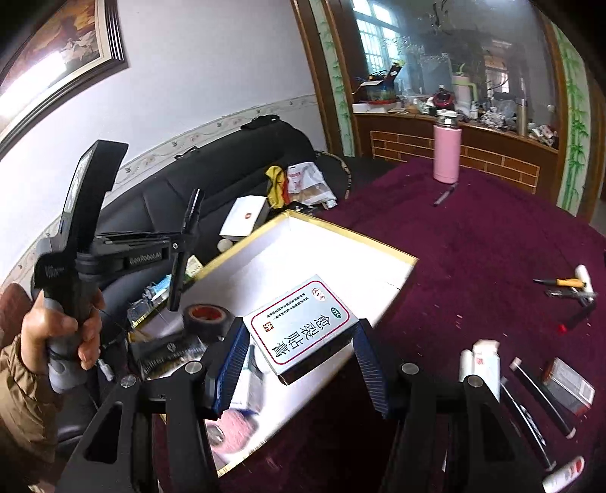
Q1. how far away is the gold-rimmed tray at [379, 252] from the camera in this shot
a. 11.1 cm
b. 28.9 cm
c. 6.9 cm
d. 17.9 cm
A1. b

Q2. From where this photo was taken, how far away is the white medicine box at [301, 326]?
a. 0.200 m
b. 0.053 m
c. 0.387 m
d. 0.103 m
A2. d

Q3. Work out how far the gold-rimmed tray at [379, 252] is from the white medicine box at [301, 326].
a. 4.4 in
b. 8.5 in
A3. b

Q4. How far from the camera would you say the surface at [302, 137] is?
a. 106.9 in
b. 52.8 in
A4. b

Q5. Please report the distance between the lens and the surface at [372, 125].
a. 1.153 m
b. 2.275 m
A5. a

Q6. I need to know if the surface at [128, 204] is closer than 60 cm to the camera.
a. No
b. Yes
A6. a

